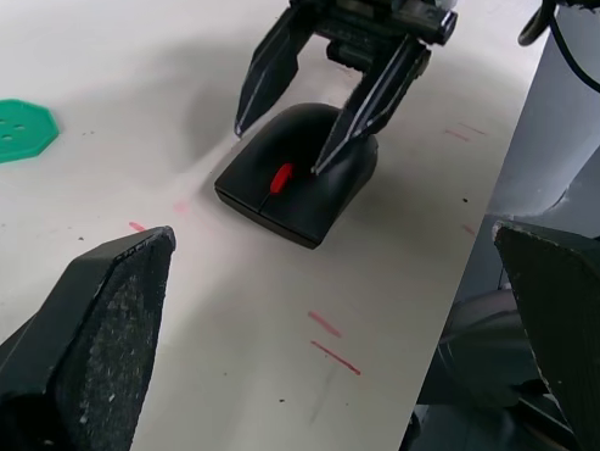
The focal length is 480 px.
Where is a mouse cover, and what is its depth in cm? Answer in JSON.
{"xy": [302, 187], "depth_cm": 22.9}
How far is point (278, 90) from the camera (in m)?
0.234
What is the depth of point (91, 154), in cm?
23.0
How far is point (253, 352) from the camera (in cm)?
17.4
